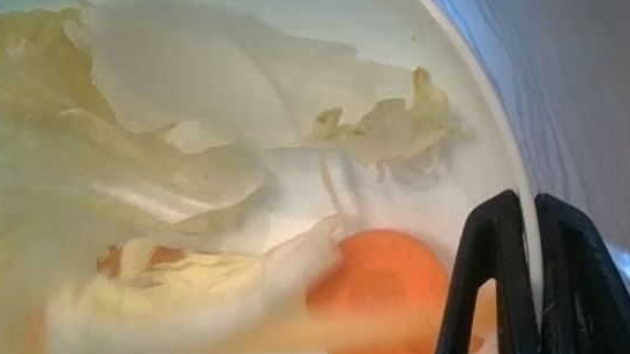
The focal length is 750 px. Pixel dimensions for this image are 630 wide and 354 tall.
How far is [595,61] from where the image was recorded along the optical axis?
2.536ft

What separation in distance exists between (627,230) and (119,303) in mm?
579

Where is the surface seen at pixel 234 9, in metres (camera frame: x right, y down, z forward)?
(-0.014, -0.031, 0.146)

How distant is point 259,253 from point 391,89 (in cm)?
4.9

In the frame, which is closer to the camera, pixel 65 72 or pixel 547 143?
pixel 65 72

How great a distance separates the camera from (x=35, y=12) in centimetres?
14.6

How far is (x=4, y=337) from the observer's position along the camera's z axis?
157mm

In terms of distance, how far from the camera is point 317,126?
155 mm

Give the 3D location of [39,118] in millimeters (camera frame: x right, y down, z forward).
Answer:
(-51, -11, 156)

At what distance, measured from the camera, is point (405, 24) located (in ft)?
0.439

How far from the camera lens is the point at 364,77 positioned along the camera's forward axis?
0.145 m

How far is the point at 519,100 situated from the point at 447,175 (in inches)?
26.71

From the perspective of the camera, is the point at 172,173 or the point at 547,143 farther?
the point at 547,143

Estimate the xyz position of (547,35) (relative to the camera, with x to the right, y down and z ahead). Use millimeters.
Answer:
(264, -163, 827)

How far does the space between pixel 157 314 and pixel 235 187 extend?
3.1 centimetres

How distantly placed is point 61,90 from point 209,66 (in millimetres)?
28

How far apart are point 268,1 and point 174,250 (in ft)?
0.190

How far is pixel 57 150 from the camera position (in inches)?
6.25

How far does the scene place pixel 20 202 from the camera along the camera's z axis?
0.159 metres

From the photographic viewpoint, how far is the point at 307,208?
6.48 inches
